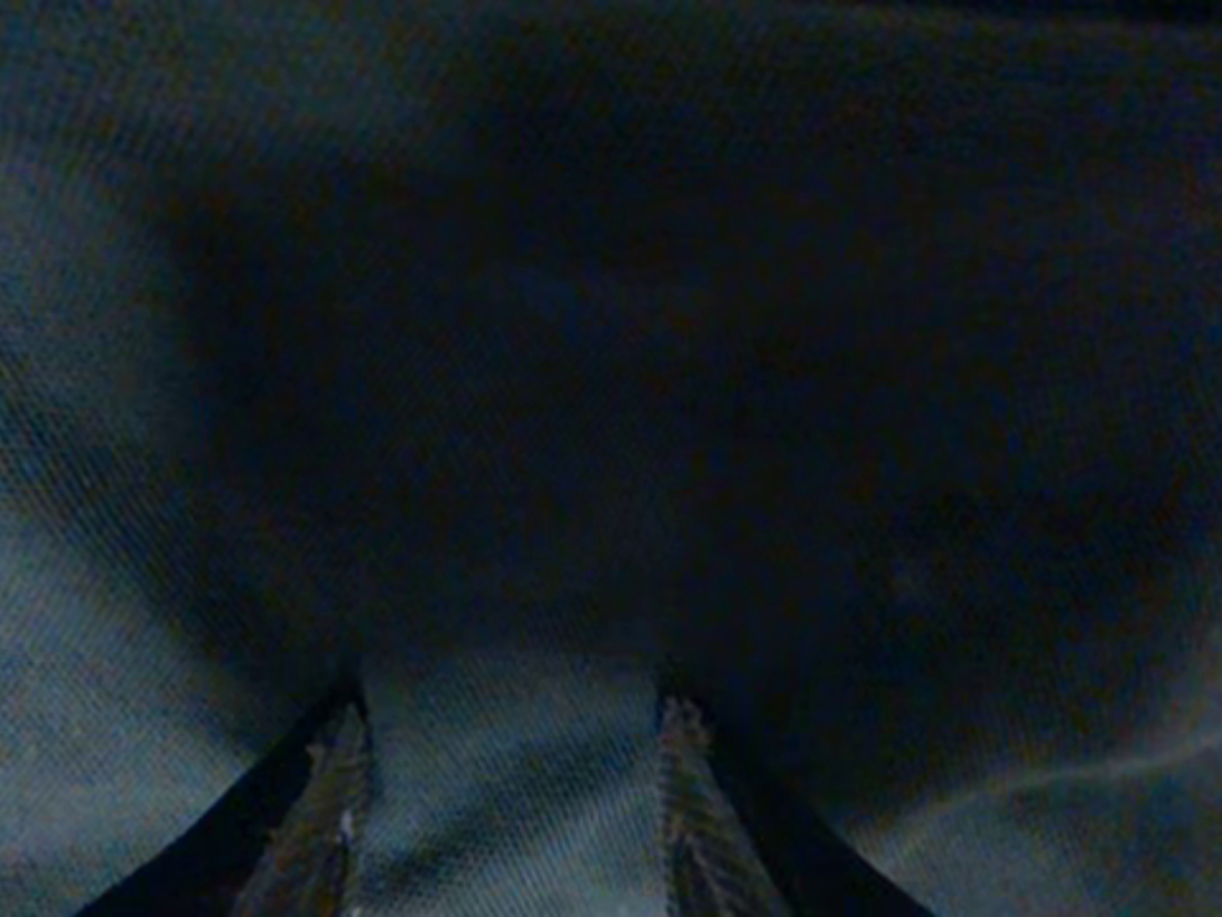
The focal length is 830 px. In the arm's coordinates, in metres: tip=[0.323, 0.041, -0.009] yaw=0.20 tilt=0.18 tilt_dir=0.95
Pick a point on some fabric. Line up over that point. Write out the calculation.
Fabric: at (482, 352)
Where the gripper would land: (501, 715)
Gap right in the picture ≈ -0.002 m
Gap up in the picture ≈ 0.045 m
Picture right, in the arm's axes = (cos(yaw), sin(yaw)) = (cos(0.20), sin(0.20)) = (0.980, 0.199)
Picture up, in the arm's axes = (-sin(yaw), cos(yaw)) = (-0.199, 0.980)
Move = gap right · picture right + gap up · picture up = -0.002 · (0.980, 0.199) + 0.045 · (-0.199, 0.980) = (-0.011, 0.044) m
Target = tip + move = (0.323, 0.041) + (-0.011, 0.044) = (0.312, 0.085) m
Length of the move = √((-0.011)² + 0.044²) = 0.045 m
Lined up to begin with (within 0.02 m)? 0.045 ≥ 0.02, so no
